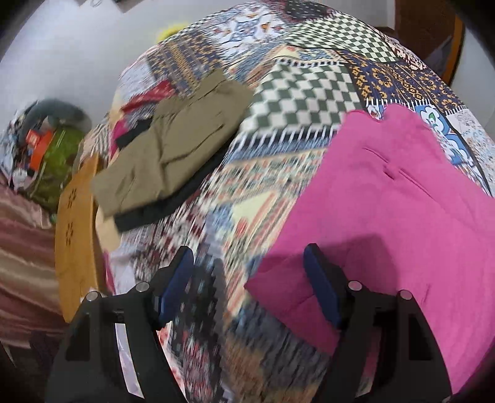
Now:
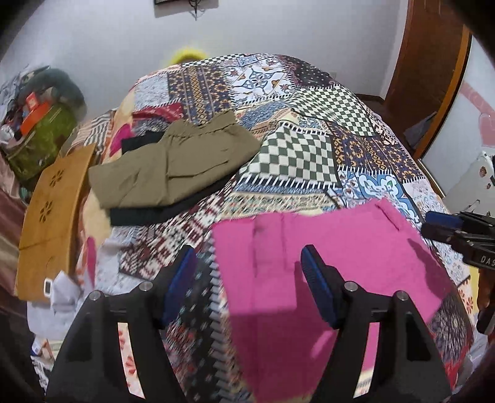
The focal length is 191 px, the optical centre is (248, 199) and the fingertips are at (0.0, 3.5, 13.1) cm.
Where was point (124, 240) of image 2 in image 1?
[132, 246]
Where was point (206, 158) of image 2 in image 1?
[199, 130]
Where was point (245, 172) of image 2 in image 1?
[238, 133]
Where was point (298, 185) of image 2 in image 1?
[317, 135]
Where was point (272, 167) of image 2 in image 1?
[274, 119]
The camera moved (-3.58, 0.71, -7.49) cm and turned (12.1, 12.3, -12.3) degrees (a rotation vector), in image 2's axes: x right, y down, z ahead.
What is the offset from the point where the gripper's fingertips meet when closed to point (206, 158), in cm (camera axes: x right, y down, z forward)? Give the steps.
Same point in image 1: (199, 130)
Lens distortion: small
With the camera's turn undone = (199, 130) rotated by (-12.1, -12.3, 12.3) degrees = (169, 156)
Parallax in x = 169 - 206 = -37 px
Pixels from centre = 169 - 248 = -79 px
Depth = (focal length * move right - pixels from centre * move ahead) / parallax = (191 * (-3.58) - (-79) * (-7.49)) / (-37) = (-683.78 - 591.71) / (-37) = -1275.49 / (-37) = 34.5 cm
Right of the camera: about -7.8 cm
Down from the camera: about -7.6 cm
From the fingertips = (right, down, depth) - fingertips = (-7.8, -7.6, 34.5) - (0.0, 3.5, 13.1) = (-7.8, -11.1, 21.4) cm
Would the fingertips close on that exact spot? no
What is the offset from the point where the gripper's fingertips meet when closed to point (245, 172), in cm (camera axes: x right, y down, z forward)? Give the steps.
Same point in image 1: (238, 133)
Lens distortion: small
With the camera's turn undone = (238, 133) rotated by (-12.1, -12.3, 12.3) degrees = (207, 169)
Parallax in x = 207 - 245 = -38 px
Pixels from centre = 207 - 248 = -41 px
Depth = (focal length * move right - pixels from centre * move ahead) / parallax = (191 * (-3.58) - (-41) * (-7.49)) / (-38) = (-683.78 - 307.09) / (-38) = -990.87 / (-38) = 26.1 cm
Right of the camera = (x - centre x) * depth / focal length = (245 - 248) * 26.1 / 191 = -0.4 cm
Down from the camera = (y - centre y) * depth / focal length = (172 - 199) * 26.1 / 191 = -3.7 cm
From the fingertips = (right, down, depth) - fingertips = (-0.4, -3.7, 26.1) - (0.0, 3.5, 13.1) = (-0.4, -7.2, 13.0) cm
Would the fingertips close on that exact spot? no
